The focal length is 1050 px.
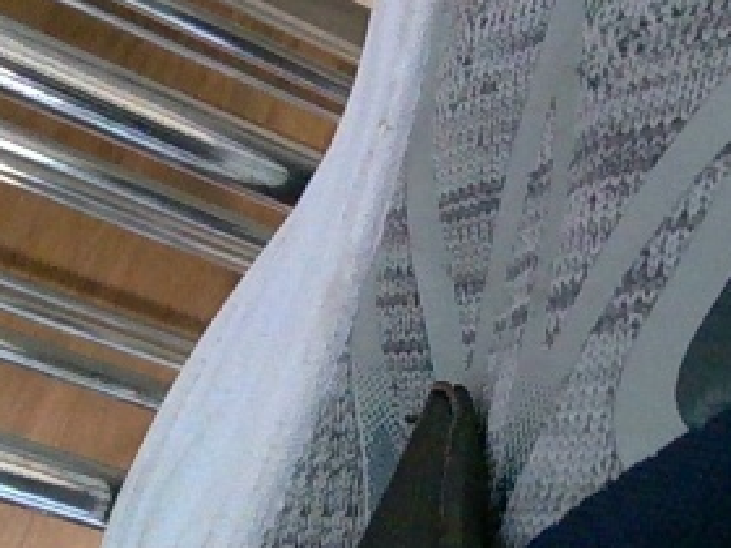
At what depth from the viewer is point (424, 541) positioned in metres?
0.071

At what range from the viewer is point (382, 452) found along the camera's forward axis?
105 mm

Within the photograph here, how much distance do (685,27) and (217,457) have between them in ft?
0.253

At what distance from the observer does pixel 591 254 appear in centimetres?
8.3

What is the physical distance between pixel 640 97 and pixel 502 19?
0.098 feet

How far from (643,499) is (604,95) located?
40 mm

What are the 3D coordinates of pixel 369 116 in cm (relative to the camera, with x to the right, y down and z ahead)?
(0.1, -2.2, 14.2)

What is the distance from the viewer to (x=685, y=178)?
0.257ft

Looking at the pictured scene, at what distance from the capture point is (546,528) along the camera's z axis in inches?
2.84

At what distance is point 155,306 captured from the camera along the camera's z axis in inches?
26.77

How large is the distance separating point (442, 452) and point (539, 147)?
0.112 ft

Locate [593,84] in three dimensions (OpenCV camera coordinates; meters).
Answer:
(0.021, -0.017, 0.094)

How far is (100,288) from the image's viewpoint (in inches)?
26.35

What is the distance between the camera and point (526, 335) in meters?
0.086

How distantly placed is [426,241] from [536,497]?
4.6 centimetres

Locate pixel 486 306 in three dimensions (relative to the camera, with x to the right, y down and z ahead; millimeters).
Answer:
(11, 3, 98)

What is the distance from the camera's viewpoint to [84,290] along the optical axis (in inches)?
26.25
